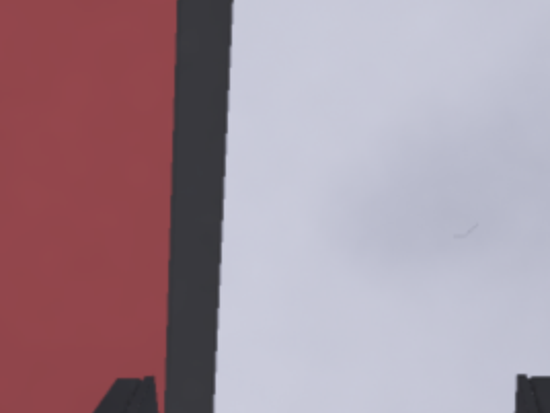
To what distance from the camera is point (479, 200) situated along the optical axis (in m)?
0.227

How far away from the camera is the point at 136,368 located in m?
1.011

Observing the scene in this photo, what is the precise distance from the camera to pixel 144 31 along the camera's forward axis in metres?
1.029

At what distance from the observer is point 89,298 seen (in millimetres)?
1021

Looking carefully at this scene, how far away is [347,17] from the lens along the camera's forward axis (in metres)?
0.234

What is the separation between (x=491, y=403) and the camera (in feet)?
0.736
